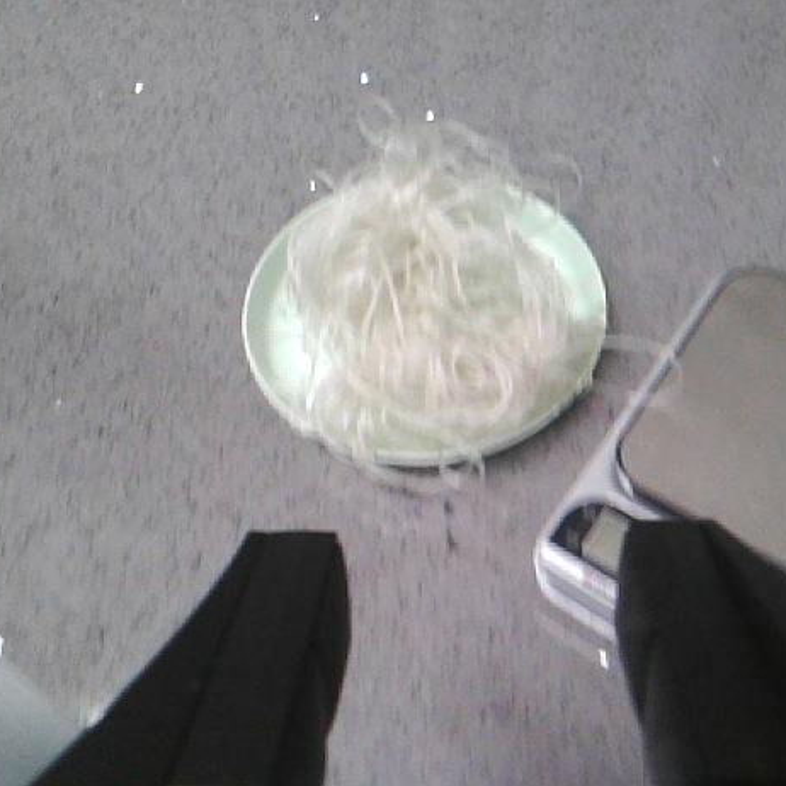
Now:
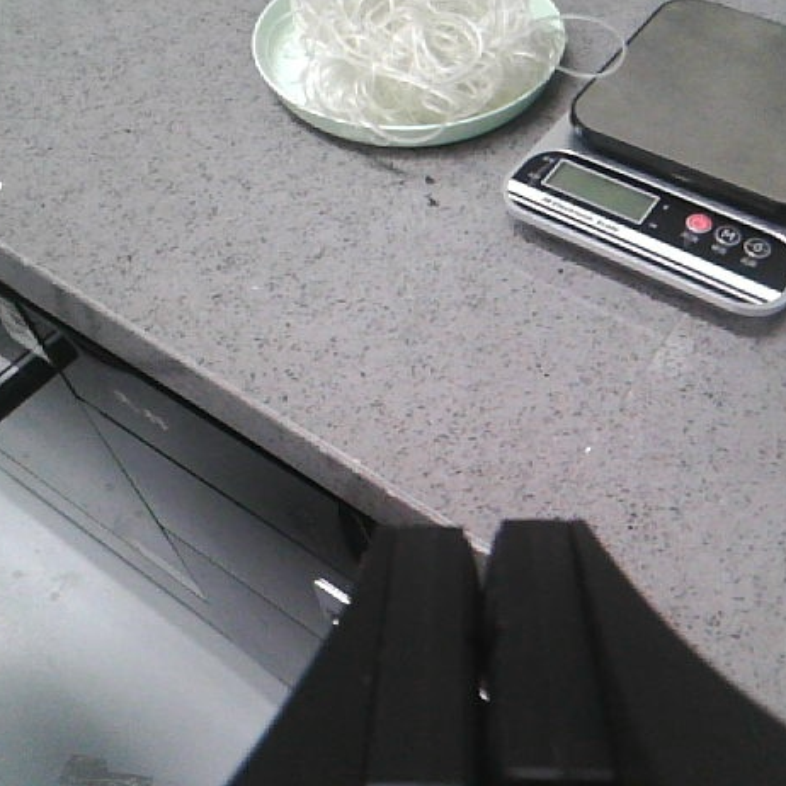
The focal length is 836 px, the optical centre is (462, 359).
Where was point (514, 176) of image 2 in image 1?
[549, 536]
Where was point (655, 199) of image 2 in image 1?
hidden
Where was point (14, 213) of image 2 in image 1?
out of view
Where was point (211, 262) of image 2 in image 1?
hidden
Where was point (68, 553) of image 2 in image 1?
hidden
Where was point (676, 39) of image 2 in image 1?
[740, 336]
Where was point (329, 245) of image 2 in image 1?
hidden
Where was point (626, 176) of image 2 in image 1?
hidden
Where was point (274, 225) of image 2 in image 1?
hidden
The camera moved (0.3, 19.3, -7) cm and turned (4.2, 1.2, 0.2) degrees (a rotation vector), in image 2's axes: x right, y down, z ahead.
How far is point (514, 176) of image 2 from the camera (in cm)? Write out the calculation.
Same point in image 1: (549, 536)
Lens distortion: small
Without the rotation = (549, 536) rotated by (-4.2, -1.2, -0.2) degrees = (534, 600)
Parallax in y = 600 - 176 = 424 px
Pixels from centre = 600 - 359 = 241 px
Depth = (focal length × move down - pixels from centre × move ahead) / parallax = (836 × 19.3 - 241 × (-7)) / 424 = (16134.8 - (-1687)) / 424 = 17821.8 / 424 = 42.0 cm
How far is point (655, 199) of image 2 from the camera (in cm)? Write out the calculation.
Same point in image 1: hidden, so can't triangulate
Depth by eye ≈ 40.8 cm
